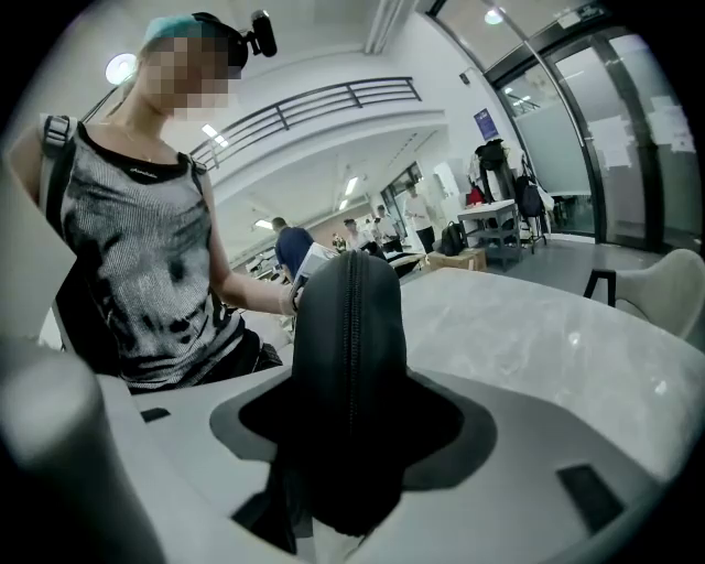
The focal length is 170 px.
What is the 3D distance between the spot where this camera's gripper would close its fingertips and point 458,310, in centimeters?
43.6

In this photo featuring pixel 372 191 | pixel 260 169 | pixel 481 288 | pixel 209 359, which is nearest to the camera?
pixel 209 359

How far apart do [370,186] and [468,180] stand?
2922 mm

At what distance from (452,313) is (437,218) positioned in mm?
3470

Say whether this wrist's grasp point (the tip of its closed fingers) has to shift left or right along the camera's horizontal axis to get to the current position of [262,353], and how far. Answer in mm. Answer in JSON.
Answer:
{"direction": "left", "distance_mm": 146}

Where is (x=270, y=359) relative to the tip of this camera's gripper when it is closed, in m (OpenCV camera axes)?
(-0.131, 0.070, 0.146)

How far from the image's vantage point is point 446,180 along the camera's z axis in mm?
2447

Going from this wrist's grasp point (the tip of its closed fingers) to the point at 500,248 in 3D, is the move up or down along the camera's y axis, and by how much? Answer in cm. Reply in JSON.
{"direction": "up", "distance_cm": 60.0}

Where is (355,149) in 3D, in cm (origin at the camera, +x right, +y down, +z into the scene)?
(5.9, -249.0, 249.5)

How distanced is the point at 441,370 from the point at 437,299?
0.931 feet

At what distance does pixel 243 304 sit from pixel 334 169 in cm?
386.3

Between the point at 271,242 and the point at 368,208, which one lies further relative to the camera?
the point at 368,208

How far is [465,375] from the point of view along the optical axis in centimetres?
24.7

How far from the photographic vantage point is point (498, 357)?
23.7cm

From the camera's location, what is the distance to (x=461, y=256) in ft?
6.150

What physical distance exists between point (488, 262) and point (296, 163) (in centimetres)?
313.6

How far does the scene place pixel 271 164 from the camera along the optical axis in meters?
1.925

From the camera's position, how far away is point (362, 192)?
4.456 m

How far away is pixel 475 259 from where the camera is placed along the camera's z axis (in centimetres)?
175.9

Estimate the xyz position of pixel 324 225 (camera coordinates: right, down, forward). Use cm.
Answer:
(-79.7, -178.3, 459.3)

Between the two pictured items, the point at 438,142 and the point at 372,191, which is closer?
the point at 438,142

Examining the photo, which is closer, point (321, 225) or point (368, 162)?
point (368, 162)

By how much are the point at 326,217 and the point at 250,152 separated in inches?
114.33

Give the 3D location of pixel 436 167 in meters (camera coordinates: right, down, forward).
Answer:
(1.575, -2.215, 2.503)

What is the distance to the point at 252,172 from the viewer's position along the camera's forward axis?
1.905 m

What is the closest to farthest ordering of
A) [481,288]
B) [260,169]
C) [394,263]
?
1. [481,288]
2. [394,263]
3. [260,169]

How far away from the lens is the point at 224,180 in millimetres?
1804
